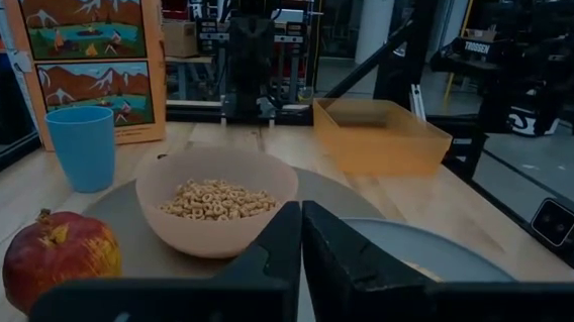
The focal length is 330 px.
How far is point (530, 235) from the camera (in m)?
0.41
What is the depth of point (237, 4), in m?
0.55
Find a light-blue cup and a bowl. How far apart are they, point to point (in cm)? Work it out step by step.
Light-blue cup: at (79, 124), depth ≈ 39.3 cm
Bowl: at (205, 238), depth ≈ 29.0 cm
Offset in the image plane ≈ 20.9 cm
Depth offset = 39.3 - 29.0 = 10.3 cm
Distance = √(offset in the image plane² + depth offset²) = √(20.9² + 10.3²) = 23.3 cm
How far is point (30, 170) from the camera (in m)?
0.49
